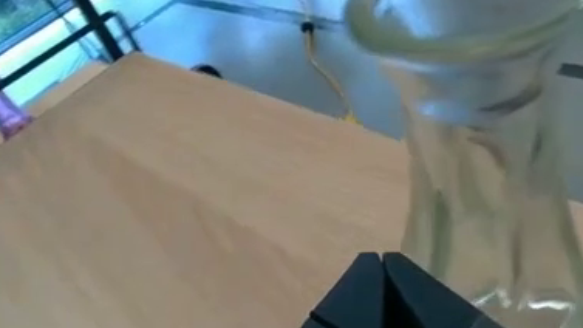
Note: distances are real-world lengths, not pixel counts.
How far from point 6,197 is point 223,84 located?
0.145 m

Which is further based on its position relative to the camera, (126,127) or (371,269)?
(126,127)

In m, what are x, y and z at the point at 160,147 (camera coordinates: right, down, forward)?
(-0.075, -0.009, 0.299)

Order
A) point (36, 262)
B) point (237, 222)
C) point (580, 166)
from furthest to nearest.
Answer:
1. point (580, 166)
2. point (36, 262)
3. point (237, 222)

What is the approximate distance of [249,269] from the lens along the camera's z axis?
0.212m

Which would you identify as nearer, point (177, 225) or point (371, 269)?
point (371, 269)

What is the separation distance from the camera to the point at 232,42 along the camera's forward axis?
2584 millimetres

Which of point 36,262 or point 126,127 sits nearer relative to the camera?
point 36,262

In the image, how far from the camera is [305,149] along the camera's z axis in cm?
25.7

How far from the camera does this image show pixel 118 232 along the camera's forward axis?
257 millimetres

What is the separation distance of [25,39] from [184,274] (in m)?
3.564

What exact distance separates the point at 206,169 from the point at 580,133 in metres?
1.533

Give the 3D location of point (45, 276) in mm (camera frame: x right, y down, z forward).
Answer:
(-118, 55, 251)

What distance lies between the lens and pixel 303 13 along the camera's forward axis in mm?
2555

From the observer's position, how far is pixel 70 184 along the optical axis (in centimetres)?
30.1

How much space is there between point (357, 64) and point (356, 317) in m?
2.091

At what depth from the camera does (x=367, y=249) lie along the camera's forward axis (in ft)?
0.655

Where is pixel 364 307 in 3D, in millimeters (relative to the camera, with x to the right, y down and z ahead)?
(11, 22, 77)

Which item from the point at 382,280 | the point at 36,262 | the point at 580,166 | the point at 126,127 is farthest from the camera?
the point at 580,166

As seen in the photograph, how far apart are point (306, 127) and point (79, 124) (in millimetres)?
169

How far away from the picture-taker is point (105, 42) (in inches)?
98.34

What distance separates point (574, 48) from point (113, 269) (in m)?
1.951

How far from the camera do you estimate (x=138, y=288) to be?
8.89 inches
